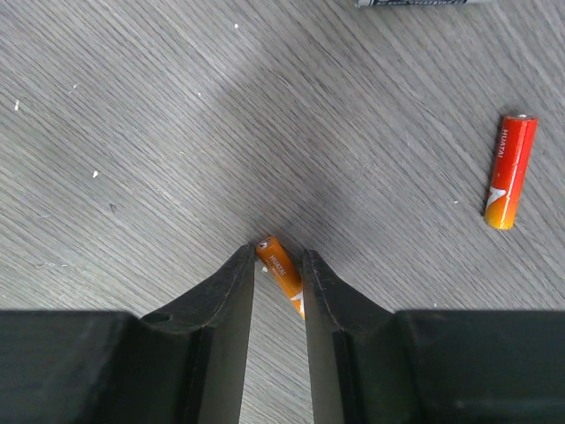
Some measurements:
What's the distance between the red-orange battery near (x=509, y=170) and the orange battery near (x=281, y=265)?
9.3 centimeters
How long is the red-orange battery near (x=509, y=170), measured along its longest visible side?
4.3 centimeters
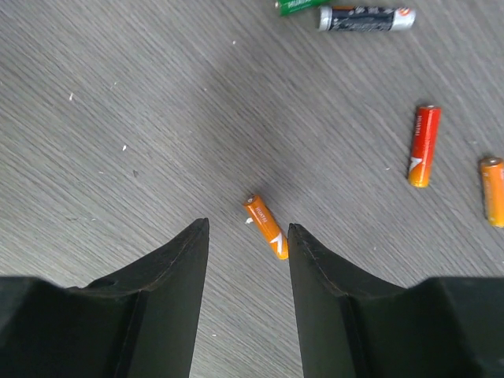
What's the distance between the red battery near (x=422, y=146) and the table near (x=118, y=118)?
15.7 centimeters
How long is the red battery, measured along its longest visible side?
4.3 centimeters
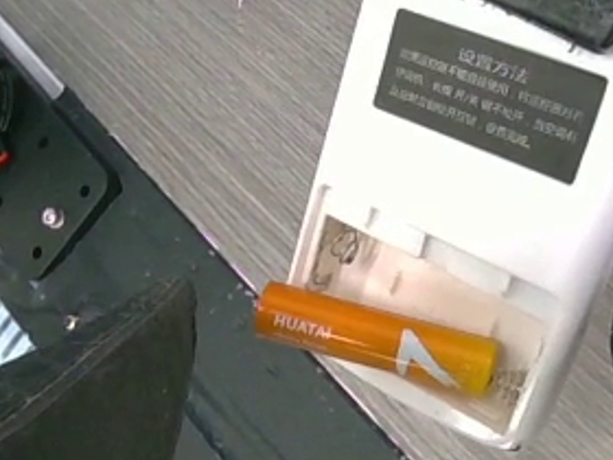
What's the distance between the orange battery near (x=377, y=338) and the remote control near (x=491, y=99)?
4.6 centimeters
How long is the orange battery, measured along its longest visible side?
4.4 centimeters
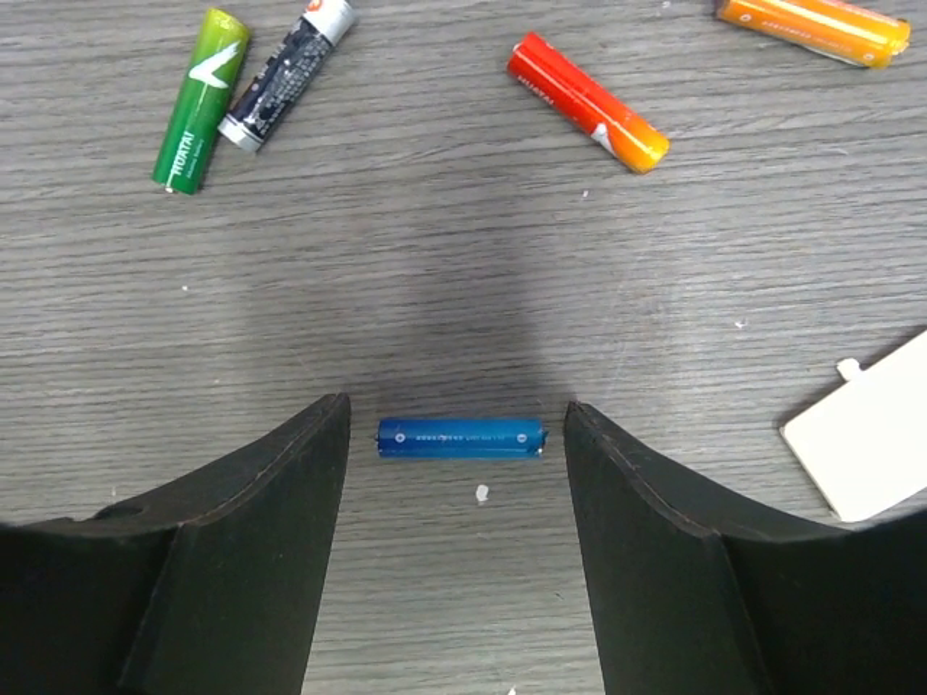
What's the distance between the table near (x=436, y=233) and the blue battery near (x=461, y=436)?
5.2 centimeters
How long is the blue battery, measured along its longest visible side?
4.3 centimeters
